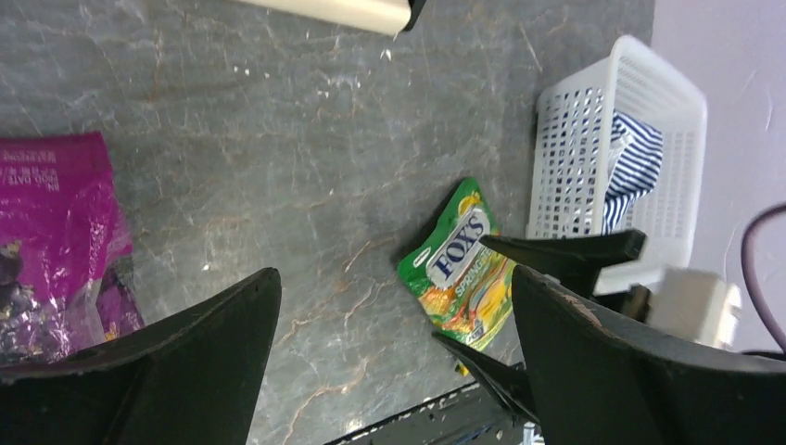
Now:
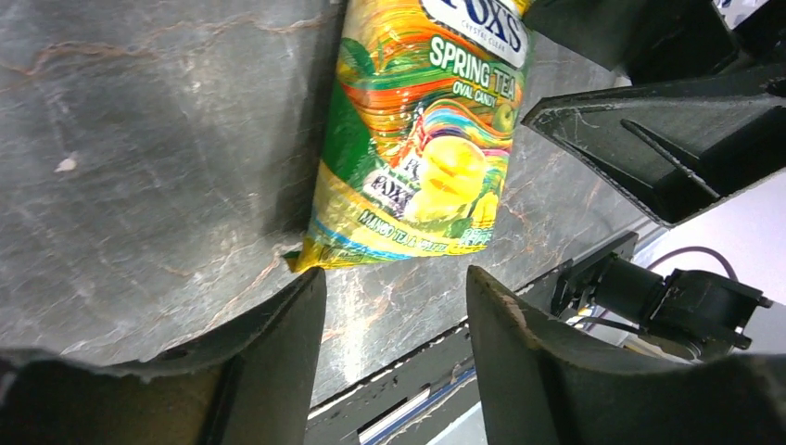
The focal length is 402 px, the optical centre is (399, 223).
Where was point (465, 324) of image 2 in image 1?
[428, 406]
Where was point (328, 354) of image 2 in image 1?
[321, 406]
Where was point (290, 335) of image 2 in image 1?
on the gripper
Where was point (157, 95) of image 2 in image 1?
[247, 237]
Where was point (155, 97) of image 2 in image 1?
[246, 238]
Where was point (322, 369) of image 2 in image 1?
[316, 418]
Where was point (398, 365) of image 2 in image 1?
[373, 430]
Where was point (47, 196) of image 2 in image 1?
[195, 281]
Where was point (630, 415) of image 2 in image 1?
on the gripper
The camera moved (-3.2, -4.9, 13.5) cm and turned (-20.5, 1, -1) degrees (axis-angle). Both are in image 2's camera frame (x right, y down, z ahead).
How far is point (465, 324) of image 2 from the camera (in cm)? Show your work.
Same point in image 1: (428, 406)
Lens distortion: small
Without the rotation = (428, 406) rotated by (20.5, -1, 1) degrees = (417, 251)
Disparity in y = 251 - 324 = -73 px
Pixels from centre = 251 - 223 = 28 px
Depth = (focal length * move down - pixels from centre * move ahead) / disparity = (402 * (-4.9) - 28 * 13.5) / (-73) = (-1969.8 - 378) / (-73) = -2347.8 / (-73) = 32.2 cm
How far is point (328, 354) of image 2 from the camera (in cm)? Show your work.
Same point in image 1: (321, 406)
Lens distortion: small
Without the rotation = (321, 406) rotated by (20.5, -1, 1) degrees = (319, 250)
Disparity in y = 250 - 354 = -104 px
Pixels from centre = 250 - 223 = 27 px
Depth = (focal length * move down - pixels from centre * move ahead) / disparity = (402 * (-4.9) - 27 * 13.5) / (-104) = (-1969.8 - 364.5) / (-104) = -2334.3 / (-104) = 22.4 cm
